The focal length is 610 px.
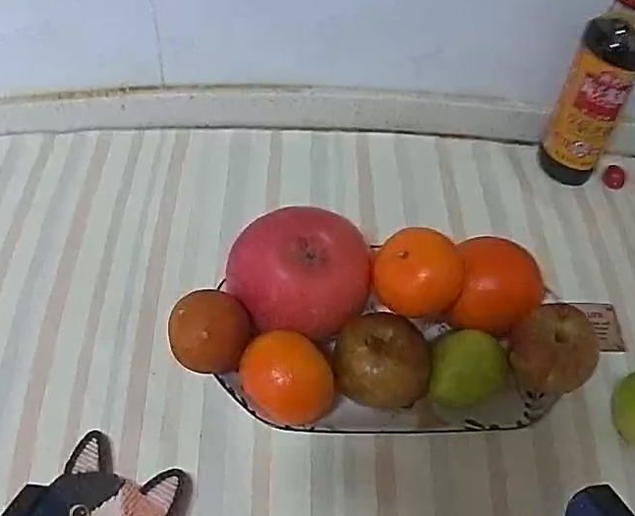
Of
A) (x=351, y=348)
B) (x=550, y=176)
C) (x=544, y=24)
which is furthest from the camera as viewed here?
(x=550, y=176)

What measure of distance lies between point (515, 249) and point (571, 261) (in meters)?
0.131

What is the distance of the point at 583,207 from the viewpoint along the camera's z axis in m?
0.566

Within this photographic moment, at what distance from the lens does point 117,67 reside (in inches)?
21.54

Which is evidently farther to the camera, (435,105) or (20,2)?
(435,105)

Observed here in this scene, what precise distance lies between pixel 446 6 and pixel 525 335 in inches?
12.01

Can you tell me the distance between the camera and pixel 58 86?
55.9cm

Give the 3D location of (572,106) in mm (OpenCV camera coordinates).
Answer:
(238, -146, 520)

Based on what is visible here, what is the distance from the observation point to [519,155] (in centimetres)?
60.4

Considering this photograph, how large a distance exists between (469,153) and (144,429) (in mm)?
409

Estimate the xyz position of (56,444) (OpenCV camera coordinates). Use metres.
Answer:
(-0.188, 0.131, 0.389)

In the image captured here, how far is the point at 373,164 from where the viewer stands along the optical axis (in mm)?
579

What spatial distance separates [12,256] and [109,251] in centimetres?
9.3

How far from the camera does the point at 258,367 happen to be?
1.191ft

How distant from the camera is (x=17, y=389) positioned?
0.413 meters

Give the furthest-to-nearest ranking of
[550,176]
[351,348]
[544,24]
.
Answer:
[550,176] > [544,24] > [351,348]

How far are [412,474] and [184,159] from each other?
35.9 centimetres

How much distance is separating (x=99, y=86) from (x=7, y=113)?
0.108 metres

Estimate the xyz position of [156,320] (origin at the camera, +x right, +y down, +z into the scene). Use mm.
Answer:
(-126, 48, 459)

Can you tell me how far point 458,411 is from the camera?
15.97 inches

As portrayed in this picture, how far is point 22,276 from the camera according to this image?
0.476 metres

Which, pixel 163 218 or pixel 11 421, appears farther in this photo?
pixel 163 218

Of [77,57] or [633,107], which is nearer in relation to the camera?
[77,57]
